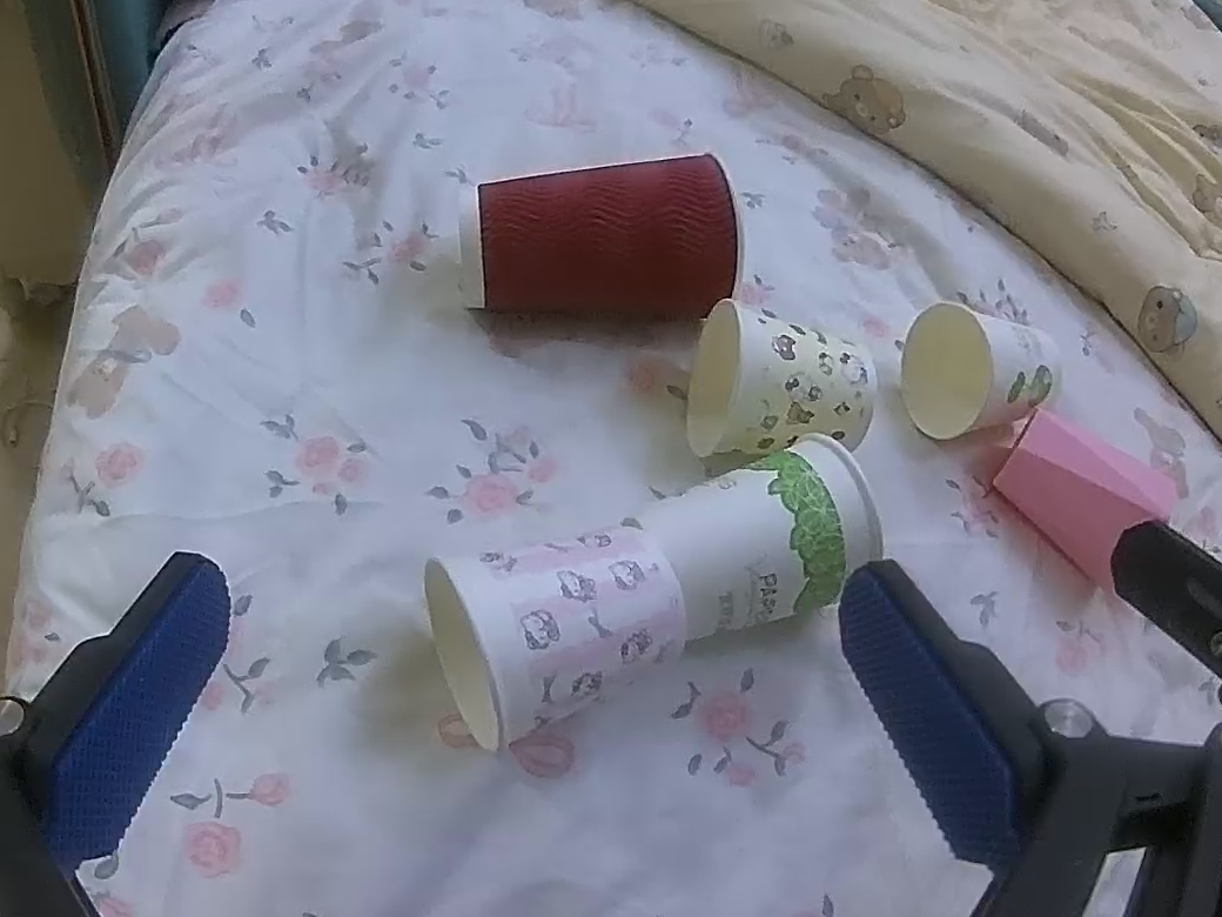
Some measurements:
For a vector drawn from the white cup at (968, 368) to the red ribbed cup at (629, 240) in image coordinates, does its horizontal component point left or right?
left
If the red ribbed cup at (629, 240) tows the white cup at (968, 368) behind it, which way is the pair heading in the image, right or left?
left
